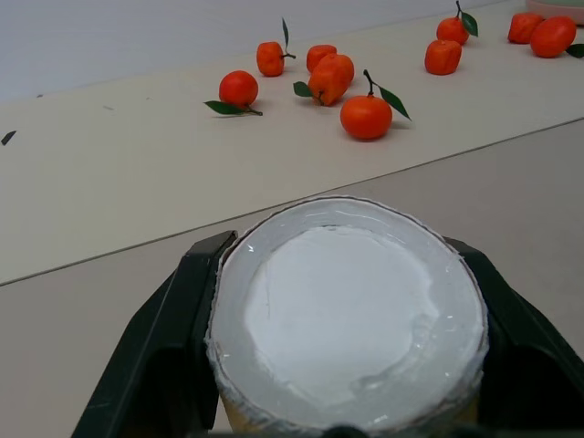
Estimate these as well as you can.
Operator: What distance separates the spot at 328,70 from the camera?
(a) 366 mm (b) 80 mm (c) 220 mm (d) 132 mm
Robot: a
Operator: distance the spot at 453,162 and the spot at 313,66
(a) 129 mm (b) 244 mm (c) 69 mm (d) 459 mm
Robot: b
Operator: How far is the spot at 71,273 from where the picture was taken?
(a) 108 mm (b) 222 mm
Robot: b
Operator: Distance, the spot at 219,133 to the spot at 78,261?
(a) 368 mm (b) 180 mm (c) 750 mm
Robot: b
Operator: From this vantage point, how far off is the spot at 334,80?
(a) 364 mm (b) 565 mm (c) 235 mm
Robot: a
Operator: What's the camera's distance to the spot at 78,261?
(a) 148 mm (b) 230 mm
Robot: b
